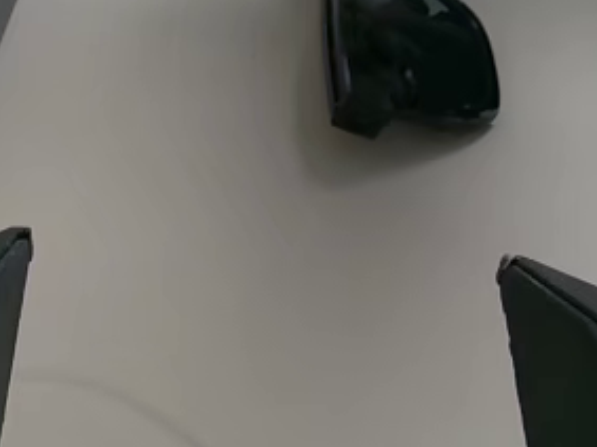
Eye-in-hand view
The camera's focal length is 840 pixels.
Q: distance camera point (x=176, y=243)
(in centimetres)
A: In camera coordinates, point (x=176, y=243) has a depth of 21 cm.
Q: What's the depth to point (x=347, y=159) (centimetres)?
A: The range from the camera to point (x=347, y=159) is 23 cm.
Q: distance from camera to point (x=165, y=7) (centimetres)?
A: Relative to the camera, point (x=165, y=7) sits at a depth of 27 cm.
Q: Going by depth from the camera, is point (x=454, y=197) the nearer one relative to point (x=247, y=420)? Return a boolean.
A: False
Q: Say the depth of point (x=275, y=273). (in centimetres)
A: In camera coordinates, point (x=275, y=273) has a depth of 21 cm.
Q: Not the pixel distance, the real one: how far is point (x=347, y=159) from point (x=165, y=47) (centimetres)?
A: The 3D distance between point (x=347, y=159) and point (x=165, y=47) comes to 7 cm.
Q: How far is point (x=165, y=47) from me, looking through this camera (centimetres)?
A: Relative to the camera, point (x=165, y=47) sits at a depth of 25 cm.
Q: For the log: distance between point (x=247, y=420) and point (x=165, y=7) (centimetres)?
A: Point (x=165, y=7) lies at a distance from point (x=247, y=420) of about 15 cm.
